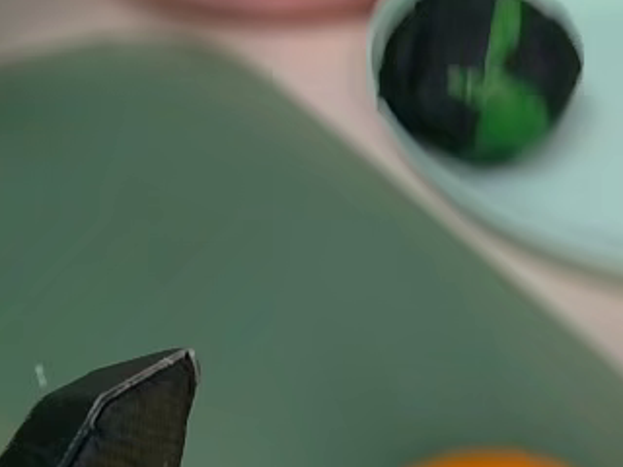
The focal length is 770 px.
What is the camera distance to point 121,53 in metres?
0.307

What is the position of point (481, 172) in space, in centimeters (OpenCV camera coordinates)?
(5.7, -2.0, 25.5)

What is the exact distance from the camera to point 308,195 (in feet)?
0.831

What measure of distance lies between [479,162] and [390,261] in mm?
50

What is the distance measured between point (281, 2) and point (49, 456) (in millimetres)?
270

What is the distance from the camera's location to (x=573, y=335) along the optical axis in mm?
210

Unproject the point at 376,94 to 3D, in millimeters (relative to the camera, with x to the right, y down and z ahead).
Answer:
(23, -48, 275)

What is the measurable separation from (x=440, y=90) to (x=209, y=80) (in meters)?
0.101

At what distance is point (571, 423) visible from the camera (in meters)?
0.190

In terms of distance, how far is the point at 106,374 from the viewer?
0.084 metres

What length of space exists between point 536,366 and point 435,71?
0.090m

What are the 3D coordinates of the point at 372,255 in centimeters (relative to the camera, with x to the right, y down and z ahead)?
(1.9, 0.7, 23.4)

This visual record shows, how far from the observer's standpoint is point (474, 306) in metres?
0.219

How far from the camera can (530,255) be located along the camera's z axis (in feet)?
0.761

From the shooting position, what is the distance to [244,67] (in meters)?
0.300

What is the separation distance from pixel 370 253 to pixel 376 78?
69mm

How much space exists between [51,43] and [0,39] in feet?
0.067

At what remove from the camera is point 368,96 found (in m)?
0.288
